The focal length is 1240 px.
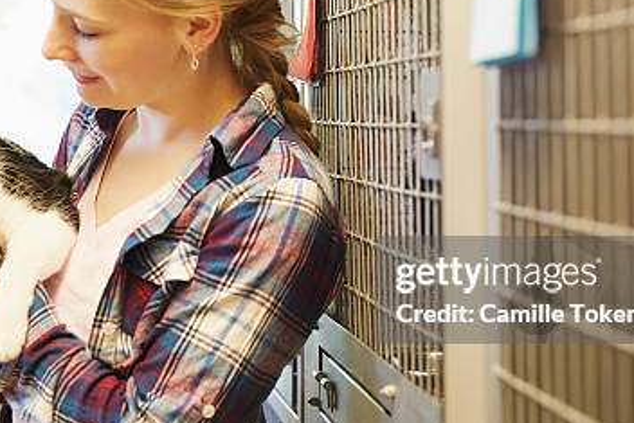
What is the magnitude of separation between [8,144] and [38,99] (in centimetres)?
154

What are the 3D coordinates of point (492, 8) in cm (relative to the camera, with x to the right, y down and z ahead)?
(11, -13, 79)

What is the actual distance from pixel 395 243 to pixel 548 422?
1.30 feet

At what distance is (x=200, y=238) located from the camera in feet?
4.01

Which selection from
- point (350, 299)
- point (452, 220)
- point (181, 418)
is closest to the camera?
point (452, 220)

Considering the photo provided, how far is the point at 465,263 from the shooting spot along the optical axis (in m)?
0.90

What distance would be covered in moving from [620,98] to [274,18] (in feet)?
2.49

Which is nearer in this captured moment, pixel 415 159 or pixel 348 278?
pixel 415 159

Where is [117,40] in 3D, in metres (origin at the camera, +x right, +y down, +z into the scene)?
(-0.20, -0.17, 1.23)

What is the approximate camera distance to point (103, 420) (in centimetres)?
120

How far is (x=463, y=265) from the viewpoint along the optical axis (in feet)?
2.96

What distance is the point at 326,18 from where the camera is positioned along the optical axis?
146cm

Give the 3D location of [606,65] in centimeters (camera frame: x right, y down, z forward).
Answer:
(16, -8, 68)

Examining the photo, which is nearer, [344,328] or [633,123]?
[633,123]

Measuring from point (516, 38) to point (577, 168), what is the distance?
91 mm

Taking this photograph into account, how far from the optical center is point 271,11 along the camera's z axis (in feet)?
4.50

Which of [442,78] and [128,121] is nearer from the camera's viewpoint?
[442,78]

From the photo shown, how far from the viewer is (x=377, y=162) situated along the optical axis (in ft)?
4.03

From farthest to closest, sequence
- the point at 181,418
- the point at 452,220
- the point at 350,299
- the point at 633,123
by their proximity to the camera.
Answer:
the point at 350,299, the point at 181,418, the point at 452,220, the point at 633,123

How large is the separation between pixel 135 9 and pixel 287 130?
0.71ft

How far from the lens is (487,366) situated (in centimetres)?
88

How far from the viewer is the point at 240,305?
46.3 inches

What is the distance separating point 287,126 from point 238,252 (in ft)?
0.72
